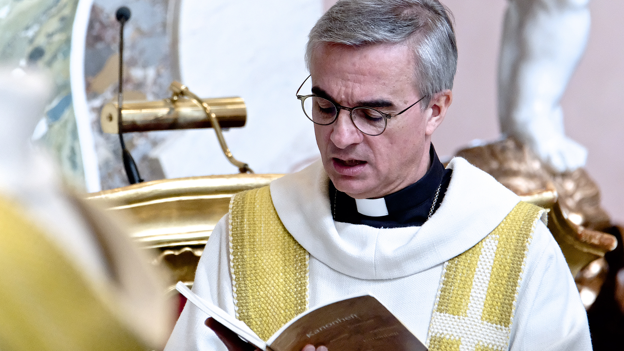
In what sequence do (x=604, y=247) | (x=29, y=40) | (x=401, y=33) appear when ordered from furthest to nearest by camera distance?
(x=29, y=40) > (x=604, y=247) > (x=401, y=33)

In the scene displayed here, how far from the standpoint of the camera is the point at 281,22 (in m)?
8.73

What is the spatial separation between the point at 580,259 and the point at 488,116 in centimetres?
446

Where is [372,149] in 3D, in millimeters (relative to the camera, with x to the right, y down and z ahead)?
(168, -72, 3699)

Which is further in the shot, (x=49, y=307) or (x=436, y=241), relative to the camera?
(x=436, y=241)

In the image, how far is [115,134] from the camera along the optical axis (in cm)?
716

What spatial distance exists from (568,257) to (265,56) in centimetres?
414

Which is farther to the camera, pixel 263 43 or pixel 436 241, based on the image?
pixel 263 43

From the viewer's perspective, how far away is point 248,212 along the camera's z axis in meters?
4.19

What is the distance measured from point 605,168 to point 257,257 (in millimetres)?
5270

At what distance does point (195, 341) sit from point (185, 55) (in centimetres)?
416

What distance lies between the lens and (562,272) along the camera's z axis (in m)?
3.78

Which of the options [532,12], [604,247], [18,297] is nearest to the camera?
[18,297]

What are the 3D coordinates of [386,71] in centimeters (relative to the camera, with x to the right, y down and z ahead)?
(20, -28, 360)

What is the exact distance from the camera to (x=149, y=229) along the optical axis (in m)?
4.44

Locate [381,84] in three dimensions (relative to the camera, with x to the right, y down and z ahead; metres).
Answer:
(0.19, -0.25, 3.61)

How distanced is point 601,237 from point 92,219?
3.92 m

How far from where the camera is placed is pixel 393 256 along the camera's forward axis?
3.75 metres

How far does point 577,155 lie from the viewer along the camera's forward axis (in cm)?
851

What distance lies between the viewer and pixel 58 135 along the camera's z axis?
21.5 feet

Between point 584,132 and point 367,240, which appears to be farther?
point 584,132

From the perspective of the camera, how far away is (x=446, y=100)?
3.93 meters

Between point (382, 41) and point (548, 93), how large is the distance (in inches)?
199
